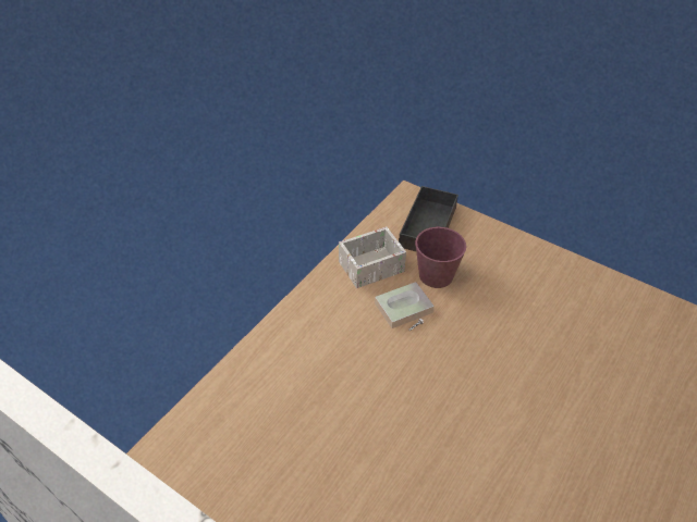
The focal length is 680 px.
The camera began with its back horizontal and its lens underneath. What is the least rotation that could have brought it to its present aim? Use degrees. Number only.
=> 44
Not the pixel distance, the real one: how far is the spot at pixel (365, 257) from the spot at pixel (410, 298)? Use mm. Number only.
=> 121
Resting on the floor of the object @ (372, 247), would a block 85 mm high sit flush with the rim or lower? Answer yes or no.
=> no
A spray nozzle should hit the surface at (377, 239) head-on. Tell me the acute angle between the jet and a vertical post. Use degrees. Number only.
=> 90
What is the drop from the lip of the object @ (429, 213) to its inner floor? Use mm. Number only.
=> 31
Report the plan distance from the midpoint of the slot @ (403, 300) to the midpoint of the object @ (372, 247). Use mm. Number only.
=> 106
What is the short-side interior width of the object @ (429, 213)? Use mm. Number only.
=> 69
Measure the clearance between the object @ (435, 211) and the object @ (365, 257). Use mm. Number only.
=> 20
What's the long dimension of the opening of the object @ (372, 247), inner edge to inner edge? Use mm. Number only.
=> 84
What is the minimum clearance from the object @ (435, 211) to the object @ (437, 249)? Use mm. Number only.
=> 10
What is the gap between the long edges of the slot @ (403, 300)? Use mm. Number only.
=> 30
